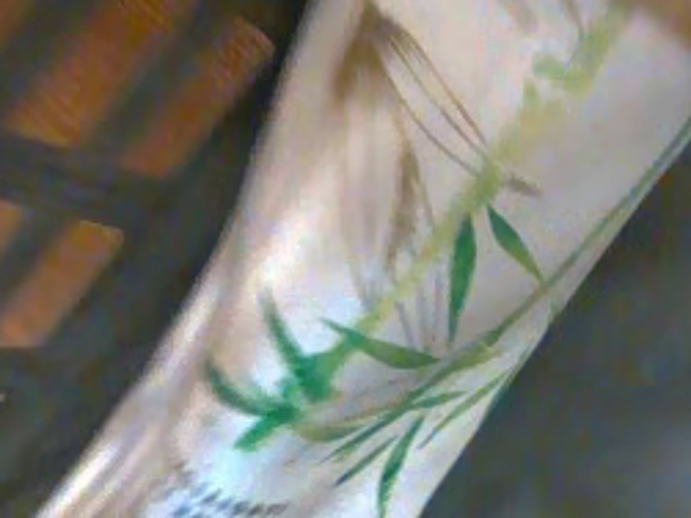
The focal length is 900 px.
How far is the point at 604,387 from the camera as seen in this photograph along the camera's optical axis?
0.513ft

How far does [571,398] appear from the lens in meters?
0.158

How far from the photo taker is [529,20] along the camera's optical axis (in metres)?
0.102

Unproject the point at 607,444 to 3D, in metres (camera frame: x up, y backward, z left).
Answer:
(-0.032, -0.156, -0.045)

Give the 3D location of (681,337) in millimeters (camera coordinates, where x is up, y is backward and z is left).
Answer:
(-13, -152, -55)

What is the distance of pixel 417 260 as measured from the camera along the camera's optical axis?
109 millimetres

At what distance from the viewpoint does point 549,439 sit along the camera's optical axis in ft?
0.522

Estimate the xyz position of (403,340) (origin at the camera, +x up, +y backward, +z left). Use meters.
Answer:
(-0.010, -0.113, -0.007)

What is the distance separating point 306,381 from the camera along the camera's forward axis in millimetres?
114

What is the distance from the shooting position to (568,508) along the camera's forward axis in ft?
0.516

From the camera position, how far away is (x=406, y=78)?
106mm

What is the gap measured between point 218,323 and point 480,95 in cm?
4.3

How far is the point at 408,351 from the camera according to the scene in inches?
4.47
